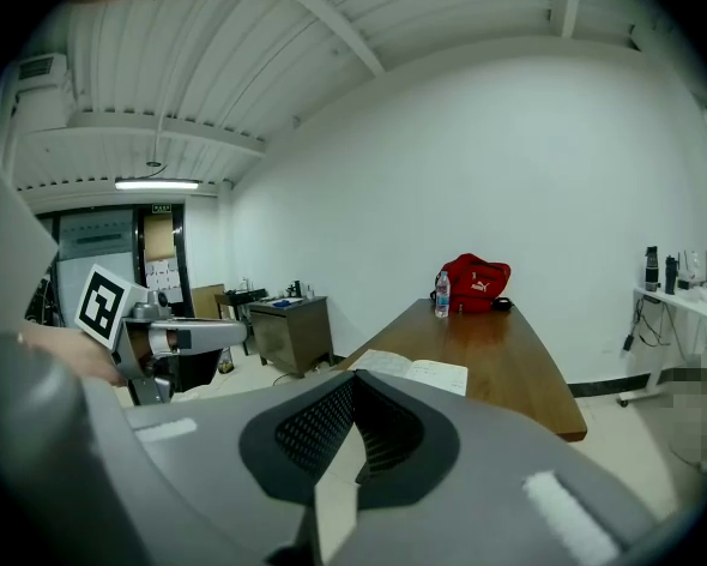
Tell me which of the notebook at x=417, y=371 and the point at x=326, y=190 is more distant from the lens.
point at x=326, y=190

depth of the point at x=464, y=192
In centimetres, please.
93.1

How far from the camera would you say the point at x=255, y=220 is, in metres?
2.300

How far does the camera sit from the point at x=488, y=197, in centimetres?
85.7

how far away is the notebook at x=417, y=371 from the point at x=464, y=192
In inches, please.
41.8

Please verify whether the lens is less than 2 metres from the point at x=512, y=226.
yes

